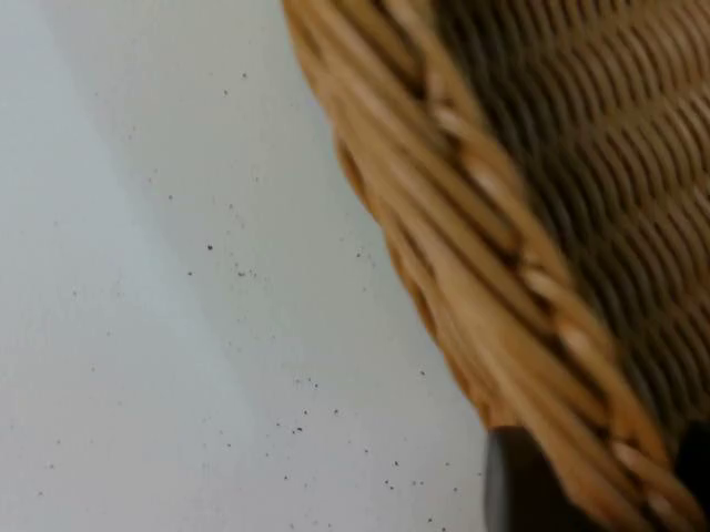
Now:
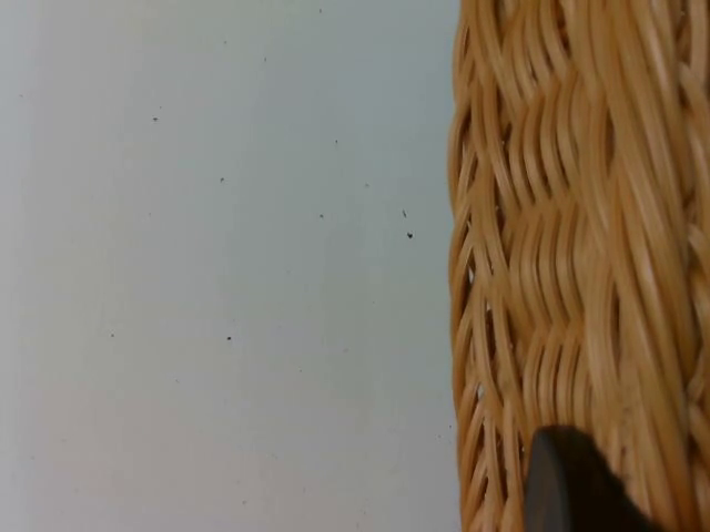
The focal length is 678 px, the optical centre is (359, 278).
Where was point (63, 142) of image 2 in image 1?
out of view
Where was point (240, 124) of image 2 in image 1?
out of view
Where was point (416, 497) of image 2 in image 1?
[151, 408]
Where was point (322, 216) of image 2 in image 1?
out of view
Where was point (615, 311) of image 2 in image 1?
moved
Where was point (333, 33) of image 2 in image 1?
out of view
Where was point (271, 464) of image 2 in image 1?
out of view
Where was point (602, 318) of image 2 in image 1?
moved
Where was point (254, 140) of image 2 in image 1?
out of view
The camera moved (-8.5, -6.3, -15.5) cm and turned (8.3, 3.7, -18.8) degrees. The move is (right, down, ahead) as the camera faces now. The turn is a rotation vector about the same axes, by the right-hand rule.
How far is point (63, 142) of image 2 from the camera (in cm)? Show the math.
In image 1: out of view, so can't triangulate
Depth ≈ 25.1 cm
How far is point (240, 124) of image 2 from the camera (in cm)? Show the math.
In image 1: out of view, so can't triangulate
Depth ≈ 28.3 cm
